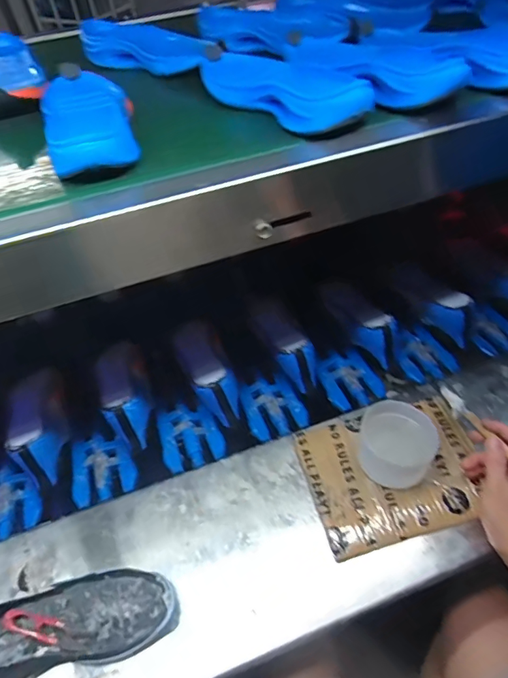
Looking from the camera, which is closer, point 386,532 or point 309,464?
point 386,532

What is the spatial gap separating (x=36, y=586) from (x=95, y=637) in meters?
0.115

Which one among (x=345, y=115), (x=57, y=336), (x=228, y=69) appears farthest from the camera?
(x=57, y=336)

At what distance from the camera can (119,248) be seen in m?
0.942

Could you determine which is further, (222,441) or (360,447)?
(222,441)

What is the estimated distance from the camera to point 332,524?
0.564 m

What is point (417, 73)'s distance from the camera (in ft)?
1.488

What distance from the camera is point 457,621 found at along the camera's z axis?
0.729m

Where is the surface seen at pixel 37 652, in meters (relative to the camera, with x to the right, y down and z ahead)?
(-0.234, 0.340, 0.480)

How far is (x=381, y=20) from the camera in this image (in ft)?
2.211

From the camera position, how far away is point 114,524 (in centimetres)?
59.3

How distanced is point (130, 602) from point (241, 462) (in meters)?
0.218

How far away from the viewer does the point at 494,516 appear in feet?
1.656

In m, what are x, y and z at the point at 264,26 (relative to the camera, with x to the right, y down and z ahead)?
(0.015, -0.471, 0.670)

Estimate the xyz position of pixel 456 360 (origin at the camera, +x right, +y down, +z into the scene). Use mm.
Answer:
(365, 38, 798)

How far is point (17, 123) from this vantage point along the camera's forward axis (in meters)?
0.628

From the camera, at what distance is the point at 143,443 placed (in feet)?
2.209

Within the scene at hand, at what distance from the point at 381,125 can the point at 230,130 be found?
0.167 m

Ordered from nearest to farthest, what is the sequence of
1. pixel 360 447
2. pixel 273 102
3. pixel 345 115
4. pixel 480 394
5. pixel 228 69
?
pixel 345 115
pixel 273 102
pixel 228 69
pixel 360 447
pixel 480 394

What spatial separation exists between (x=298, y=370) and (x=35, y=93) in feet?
1.680

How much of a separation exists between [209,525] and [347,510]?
0.585 feet

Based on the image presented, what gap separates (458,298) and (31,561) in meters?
0.778
